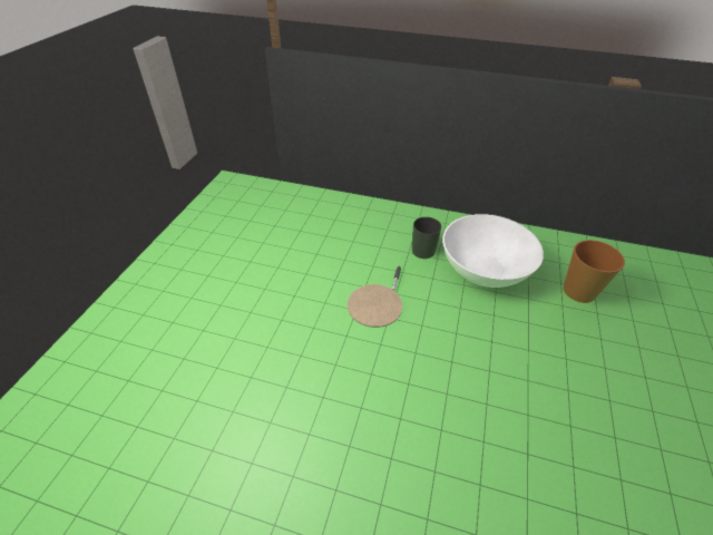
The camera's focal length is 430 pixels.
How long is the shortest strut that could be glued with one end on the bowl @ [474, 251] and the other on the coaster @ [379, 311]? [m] 0.113 m
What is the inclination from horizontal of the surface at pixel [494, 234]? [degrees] 56°
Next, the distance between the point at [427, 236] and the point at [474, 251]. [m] 0.120 m
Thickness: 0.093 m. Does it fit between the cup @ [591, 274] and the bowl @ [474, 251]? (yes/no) no
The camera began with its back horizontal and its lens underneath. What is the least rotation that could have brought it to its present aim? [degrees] 46°
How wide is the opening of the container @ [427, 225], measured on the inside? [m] 0.053 m
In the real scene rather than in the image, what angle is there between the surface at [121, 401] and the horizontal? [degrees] 0°
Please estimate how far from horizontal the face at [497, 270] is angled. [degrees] 0°
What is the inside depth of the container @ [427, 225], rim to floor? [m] 0.061 m
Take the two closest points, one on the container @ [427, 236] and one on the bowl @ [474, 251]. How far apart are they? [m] 0.007 m
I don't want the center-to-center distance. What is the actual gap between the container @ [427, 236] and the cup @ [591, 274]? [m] 0.234 m
